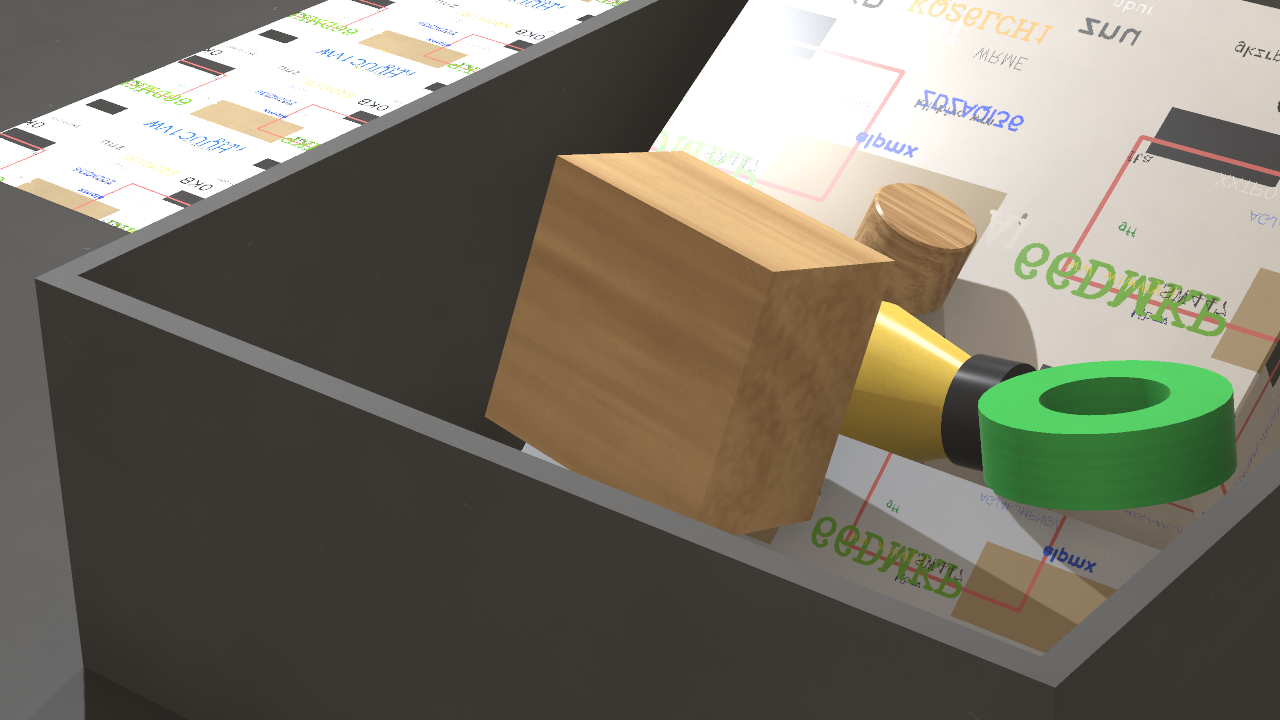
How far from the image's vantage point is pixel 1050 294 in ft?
2.555

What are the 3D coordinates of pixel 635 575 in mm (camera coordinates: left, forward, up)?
(1, 609, -47)

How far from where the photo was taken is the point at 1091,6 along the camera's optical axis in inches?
32.71

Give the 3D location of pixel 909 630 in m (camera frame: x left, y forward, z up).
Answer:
(-0.055, 0.563, -0.055)

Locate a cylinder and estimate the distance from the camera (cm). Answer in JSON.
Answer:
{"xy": [918, 244], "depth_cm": 76.1}

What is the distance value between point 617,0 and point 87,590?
1.743 feet

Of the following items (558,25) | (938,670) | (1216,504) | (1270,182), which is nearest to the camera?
(938,670)

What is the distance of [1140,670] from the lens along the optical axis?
57.8 centimetres

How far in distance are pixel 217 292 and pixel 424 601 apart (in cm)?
13.7

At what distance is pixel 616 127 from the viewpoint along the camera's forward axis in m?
0.880

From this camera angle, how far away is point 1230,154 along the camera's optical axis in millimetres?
784

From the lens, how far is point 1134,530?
0.767 metres

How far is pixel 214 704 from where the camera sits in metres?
0.731

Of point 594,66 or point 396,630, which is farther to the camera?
point 594,66

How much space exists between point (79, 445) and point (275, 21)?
1.637 ft

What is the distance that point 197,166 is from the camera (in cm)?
106.0

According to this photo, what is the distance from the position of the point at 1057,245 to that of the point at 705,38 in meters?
0.170

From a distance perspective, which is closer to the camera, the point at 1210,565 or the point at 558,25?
the point at 1210,565
